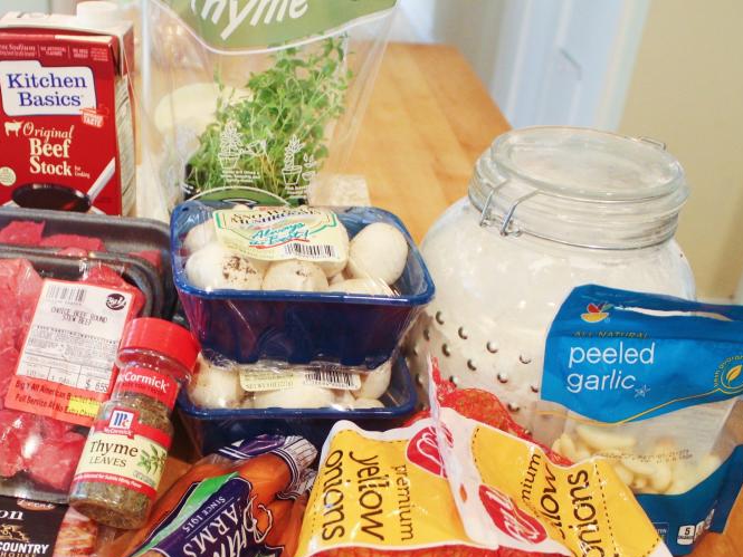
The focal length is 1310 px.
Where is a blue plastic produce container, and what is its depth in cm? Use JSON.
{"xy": [299, 310], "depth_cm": 71.7}
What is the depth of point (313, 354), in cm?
74.2
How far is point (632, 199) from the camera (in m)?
0.71
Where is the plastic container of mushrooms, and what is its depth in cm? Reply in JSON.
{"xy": [299, 286], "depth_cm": 72.0}
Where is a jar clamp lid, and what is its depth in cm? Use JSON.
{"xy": [580, 186], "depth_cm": 72.6}
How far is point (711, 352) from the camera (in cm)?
67.8
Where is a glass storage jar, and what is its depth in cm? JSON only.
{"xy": [543, 249], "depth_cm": 72.7}
